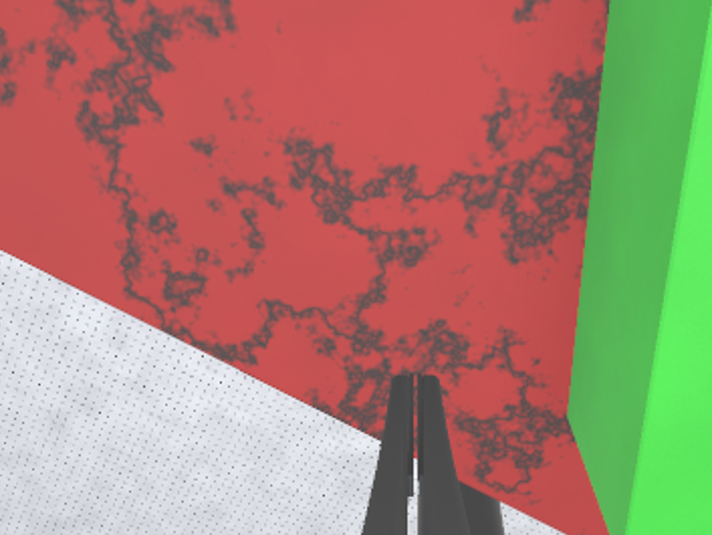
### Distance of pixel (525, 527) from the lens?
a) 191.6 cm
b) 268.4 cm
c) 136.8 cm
c

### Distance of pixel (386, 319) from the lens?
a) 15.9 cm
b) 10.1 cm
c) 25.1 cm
c

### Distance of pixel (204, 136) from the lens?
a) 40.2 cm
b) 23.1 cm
b

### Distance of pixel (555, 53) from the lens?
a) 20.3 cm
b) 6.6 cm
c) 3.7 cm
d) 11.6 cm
a

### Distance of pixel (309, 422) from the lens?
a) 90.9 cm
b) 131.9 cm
b

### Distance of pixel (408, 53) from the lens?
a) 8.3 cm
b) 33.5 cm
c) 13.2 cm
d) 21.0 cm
d

